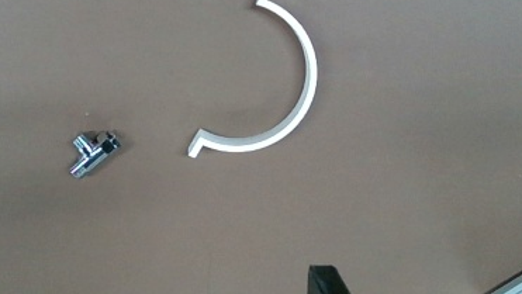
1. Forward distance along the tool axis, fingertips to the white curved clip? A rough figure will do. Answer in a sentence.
That'd be 40 cm.
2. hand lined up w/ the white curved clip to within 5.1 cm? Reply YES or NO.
NO
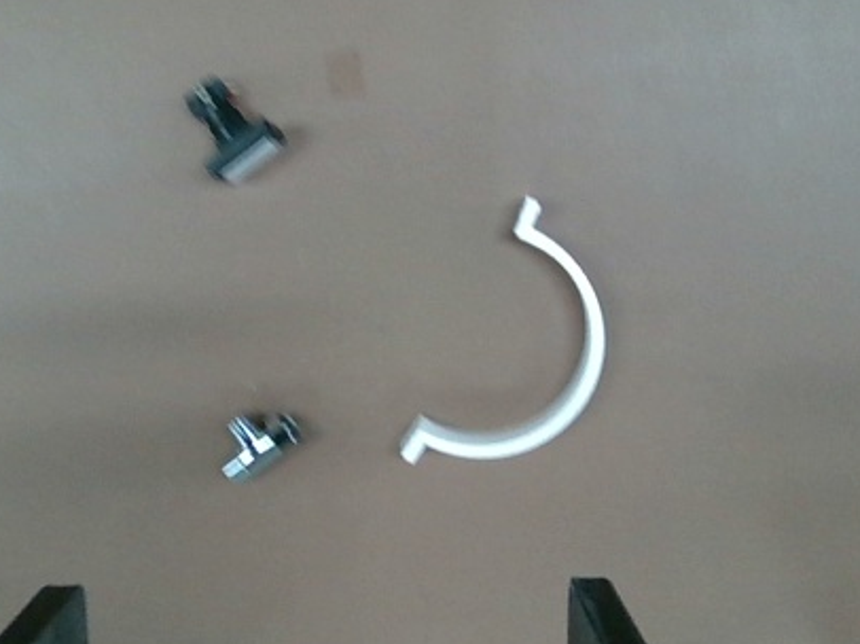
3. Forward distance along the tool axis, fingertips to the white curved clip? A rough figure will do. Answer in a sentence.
That'd be 39 cm.
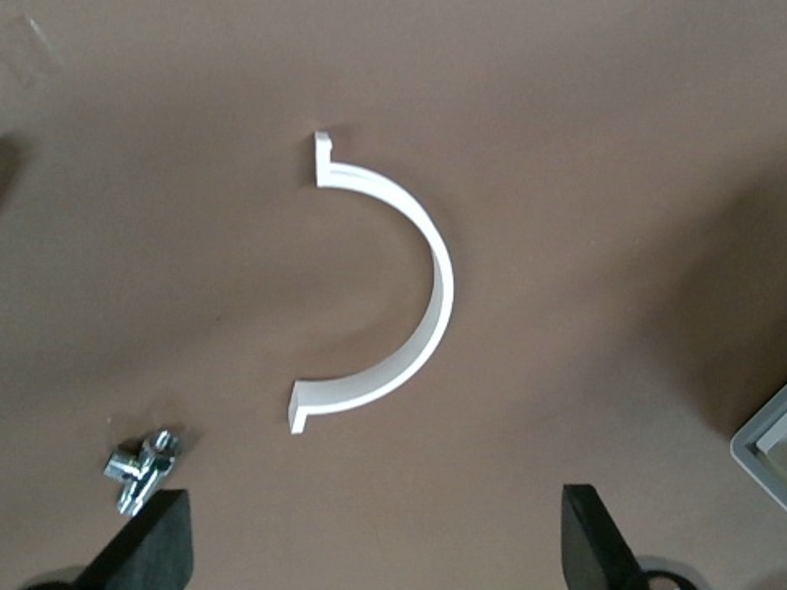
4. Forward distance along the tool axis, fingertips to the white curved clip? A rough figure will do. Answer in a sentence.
That'd be 24 cm.
